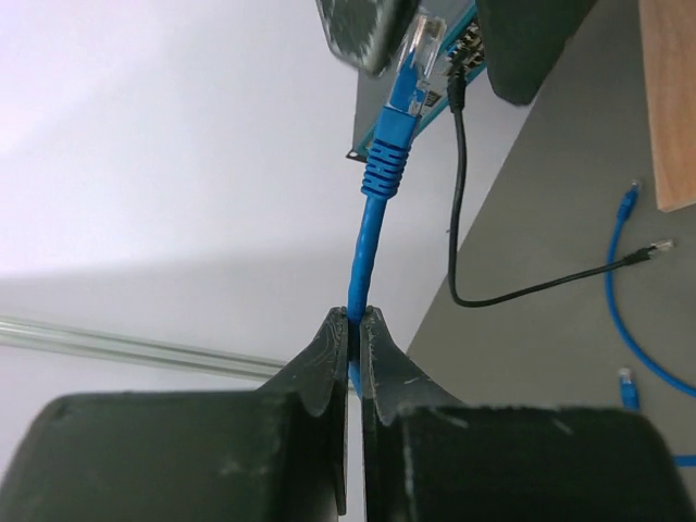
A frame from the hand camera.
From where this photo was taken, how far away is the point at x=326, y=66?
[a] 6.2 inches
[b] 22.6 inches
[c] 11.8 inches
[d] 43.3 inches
[b] 22.6 inches
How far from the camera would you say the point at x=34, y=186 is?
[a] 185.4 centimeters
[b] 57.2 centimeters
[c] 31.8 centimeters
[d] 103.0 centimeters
[b] 57.2 centimeters
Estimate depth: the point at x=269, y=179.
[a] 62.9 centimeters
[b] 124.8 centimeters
[a] 62.9 centimeters
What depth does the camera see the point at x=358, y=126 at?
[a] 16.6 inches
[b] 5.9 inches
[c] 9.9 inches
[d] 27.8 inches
[a] 16.6 inches
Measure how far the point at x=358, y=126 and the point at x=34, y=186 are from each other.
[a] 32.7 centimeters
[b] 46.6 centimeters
[b] 46.6 centimeters
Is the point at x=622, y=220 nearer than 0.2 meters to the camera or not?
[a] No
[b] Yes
[a] No
